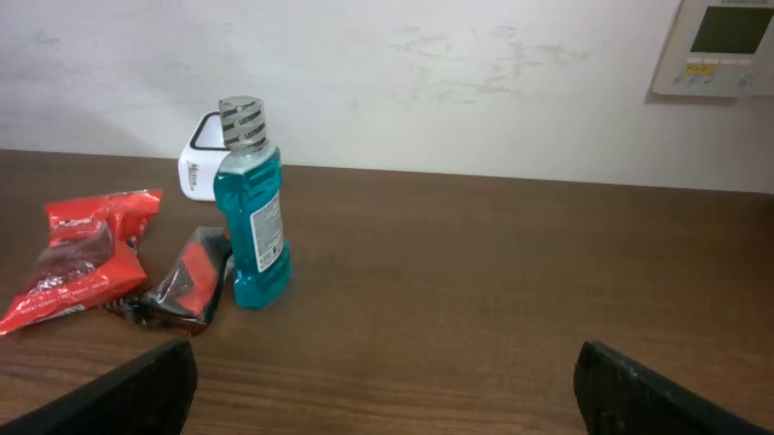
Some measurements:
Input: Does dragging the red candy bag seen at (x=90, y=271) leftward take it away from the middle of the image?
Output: yes
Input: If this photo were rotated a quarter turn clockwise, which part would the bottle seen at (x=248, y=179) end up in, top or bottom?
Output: top
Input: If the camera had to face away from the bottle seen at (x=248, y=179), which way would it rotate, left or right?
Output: right
